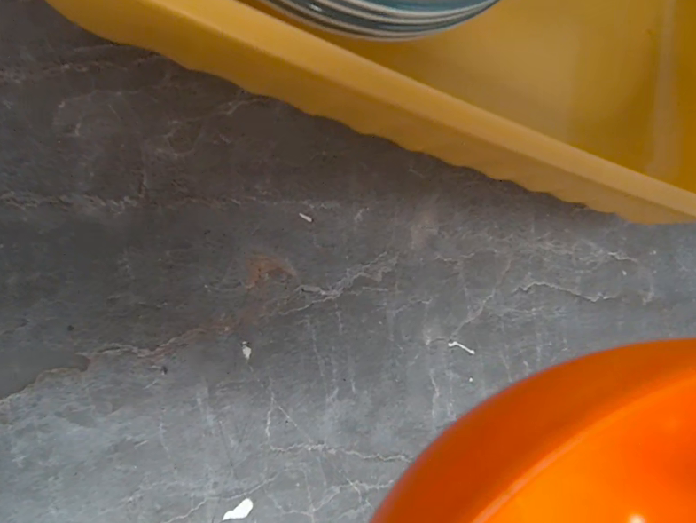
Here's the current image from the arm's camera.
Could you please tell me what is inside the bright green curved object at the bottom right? That object is orange, not green.
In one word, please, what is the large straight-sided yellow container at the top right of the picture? Tray
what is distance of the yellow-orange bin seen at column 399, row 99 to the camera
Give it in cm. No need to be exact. approximately 17 centimetres
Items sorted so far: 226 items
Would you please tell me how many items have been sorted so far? 226 items
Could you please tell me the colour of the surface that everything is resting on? The surface is grey.
